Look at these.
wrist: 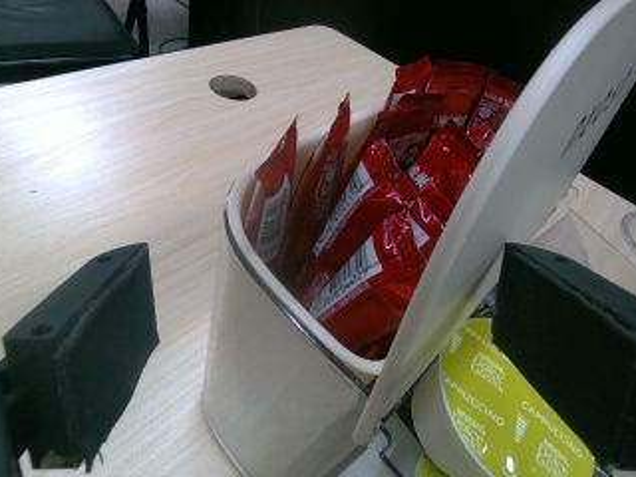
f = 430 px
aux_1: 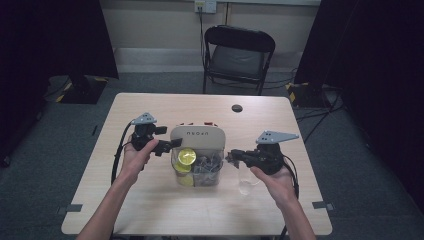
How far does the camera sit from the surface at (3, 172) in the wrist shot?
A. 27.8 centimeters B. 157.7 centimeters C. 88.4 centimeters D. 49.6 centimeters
A.
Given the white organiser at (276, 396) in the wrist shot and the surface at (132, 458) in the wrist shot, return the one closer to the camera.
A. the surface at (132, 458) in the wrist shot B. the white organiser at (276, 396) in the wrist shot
B.
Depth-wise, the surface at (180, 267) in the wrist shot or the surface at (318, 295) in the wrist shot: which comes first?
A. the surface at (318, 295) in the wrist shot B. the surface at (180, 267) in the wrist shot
A.
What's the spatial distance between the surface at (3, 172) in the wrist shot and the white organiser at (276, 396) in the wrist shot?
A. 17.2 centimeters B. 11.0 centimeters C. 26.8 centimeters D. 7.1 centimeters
C.
